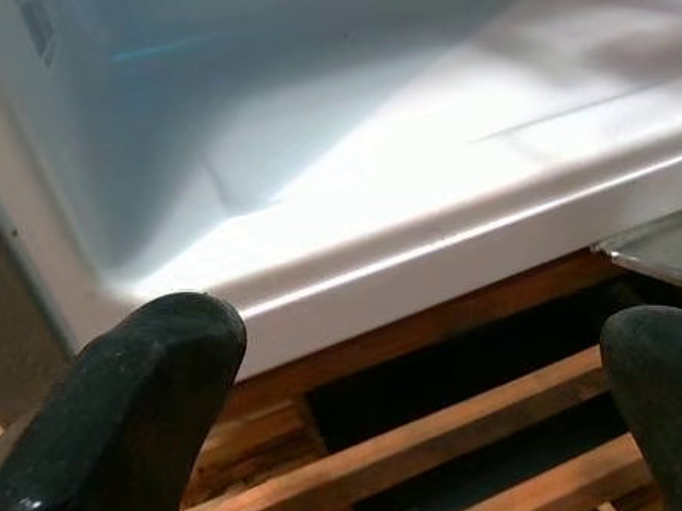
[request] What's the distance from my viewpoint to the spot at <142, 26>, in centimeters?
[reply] Around 30.8 centimetres.
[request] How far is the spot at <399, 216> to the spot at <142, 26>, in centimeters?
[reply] Around 19.5 centimetres.
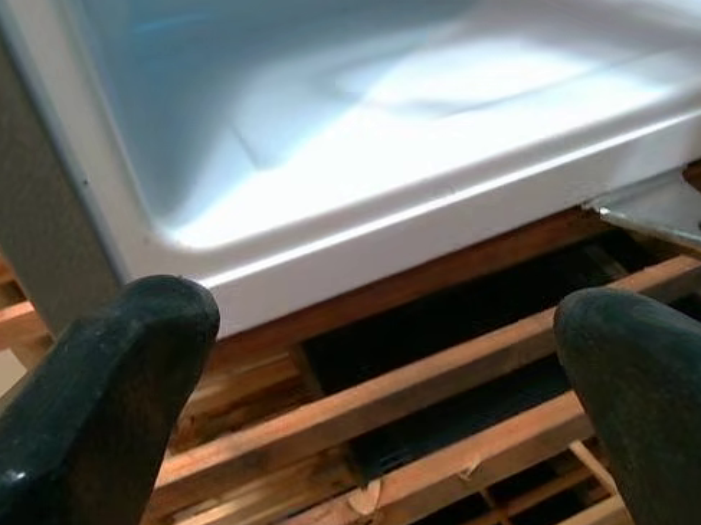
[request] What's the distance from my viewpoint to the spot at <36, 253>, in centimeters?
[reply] Around 14.8 centimetres.
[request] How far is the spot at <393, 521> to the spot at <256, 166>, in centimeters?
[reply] Around 11.7 centimetres.
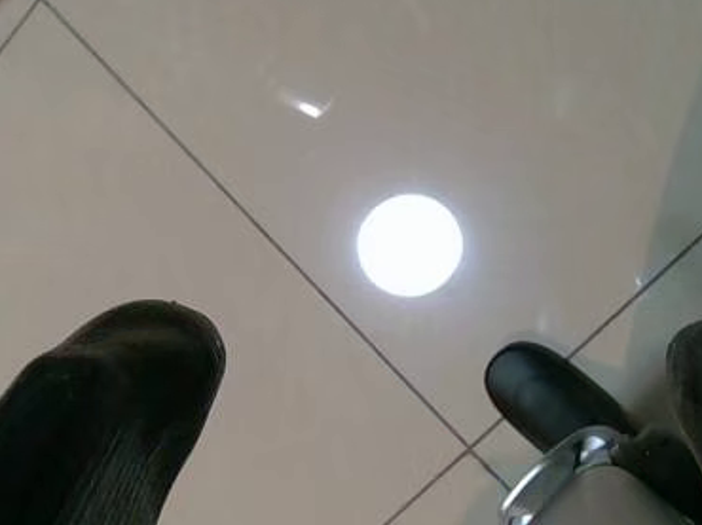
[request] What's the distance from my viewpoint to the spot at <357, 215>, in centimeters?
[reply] Around 66.8 centimetres.
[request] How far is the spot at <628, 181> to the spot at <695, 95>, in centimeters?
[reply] Around 8.3 centimetres.
